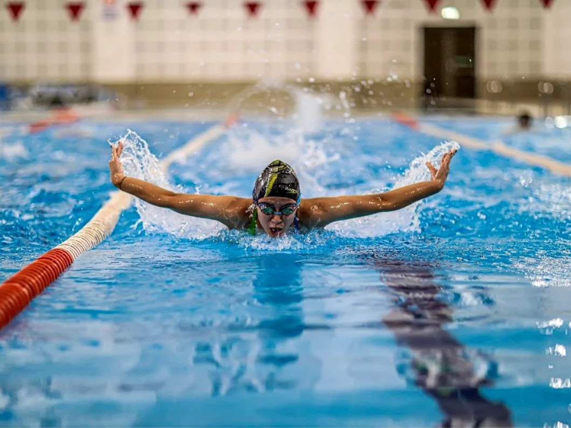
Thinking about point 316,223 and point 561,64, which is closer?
point 316,223

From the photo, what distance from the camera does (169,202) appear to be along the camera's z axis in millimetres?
3645

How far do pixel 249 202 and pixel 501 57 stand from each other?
14625 mm

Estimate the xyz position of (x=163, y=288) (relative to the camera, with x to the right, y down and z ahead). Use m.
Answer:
(-0.50, 0.30, 2.99)

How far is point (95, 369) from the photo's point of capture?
83.5 inches

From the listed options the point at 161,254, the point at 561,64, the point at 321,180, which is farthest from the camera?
the point at 561,64

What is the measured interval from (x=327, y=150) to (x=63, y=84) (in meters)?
8.91

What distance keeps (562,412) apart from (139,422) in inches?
42.0

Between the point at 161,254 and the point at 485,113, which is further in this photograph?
the point at 485,113

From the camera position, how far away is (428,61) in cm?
1741

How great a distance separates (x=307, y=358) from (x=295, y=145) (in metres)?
6.60

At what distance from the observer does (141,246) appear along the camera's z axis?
3.90 metres

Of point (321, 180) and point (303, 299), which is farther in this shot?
point (321, 180)

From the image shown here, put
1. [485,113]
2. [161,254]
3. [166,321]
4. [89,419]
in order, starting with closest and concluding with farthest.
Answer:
[89,419] < [166,321] < [161,254] < [485,113]

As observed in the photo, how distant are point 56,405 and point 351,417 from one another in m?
0.76

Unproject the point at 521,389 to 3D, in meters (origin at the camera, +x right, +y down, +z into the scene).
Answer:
(0.64, 0.48, 2.01)

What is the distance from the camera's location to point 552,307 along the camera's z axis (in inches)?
108

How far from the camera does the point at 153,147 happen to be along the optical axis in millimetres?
9434

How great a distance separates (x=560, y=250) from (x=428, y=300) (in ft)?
4.19

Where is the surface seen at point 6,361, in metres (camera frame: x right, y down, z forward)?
(-0.84, 0.44, 2.20)

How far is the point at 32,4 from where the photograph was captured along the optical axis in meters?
16.5

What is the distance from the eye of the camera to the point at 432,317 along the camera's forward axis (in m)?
2.60

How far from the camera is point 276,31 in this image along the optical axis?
17077 mm
